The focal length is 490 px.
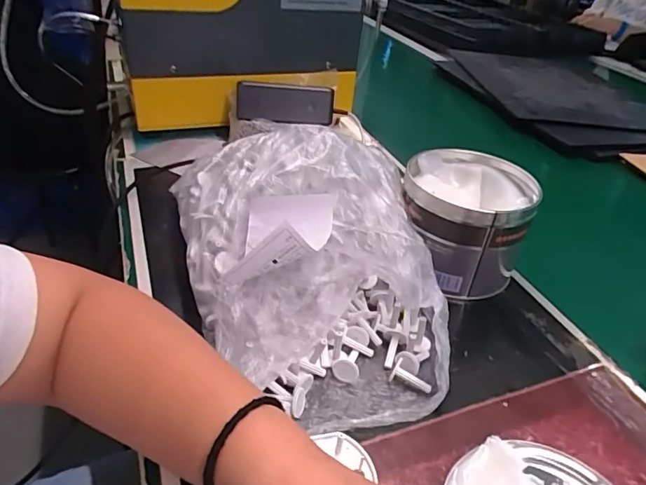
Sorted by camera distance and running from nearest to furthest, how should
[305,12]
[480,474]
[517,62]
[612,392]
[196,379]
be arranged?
[196,379], [480,474], [612,392], [305,12], [517,62]

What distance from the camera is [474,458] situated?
0.317 meters

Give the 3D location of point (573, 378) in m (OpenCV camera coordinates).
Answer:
(0.209, 0.113, 0.405)

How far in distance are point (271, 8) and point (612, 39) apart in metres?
1.490

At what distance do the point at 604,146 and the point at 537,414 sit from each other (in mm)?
620

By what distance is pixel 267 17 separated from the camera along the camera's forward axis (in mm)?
689

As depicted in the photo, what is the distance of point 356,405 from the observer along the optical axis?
14.34 inches

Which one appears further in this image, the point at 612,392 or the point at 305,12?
the point at 305,12

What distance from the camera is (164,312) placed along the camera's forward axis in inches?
12.01

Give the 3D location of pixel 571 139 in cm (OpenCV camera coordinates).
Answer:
(42.5, -17.6, 83.1)

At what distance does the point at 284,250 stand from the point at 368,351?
114mm

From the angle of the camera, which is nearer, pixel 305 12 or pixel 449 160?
pixel 449 160

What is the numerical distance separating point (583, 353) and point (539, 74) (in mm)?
923

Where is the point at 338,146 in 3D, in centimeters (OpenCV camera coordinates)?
(1.4, -9.0, 45.5)

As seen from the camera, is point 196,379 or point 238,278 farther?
point 238,278

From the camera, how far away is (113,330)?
28.2cm

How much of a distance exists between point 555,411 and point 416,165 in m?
0.265

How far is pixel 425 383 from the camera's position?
37.7 cm

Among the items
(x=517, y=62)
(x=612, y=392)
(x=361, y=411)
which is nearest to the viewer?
(x=361, y=411)

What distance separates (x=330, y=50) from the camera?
713mm

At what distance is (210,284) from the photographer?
0.412 m

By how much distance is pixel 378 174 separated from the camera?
0.468 metres

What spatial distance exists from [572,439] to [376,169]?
27.7cm
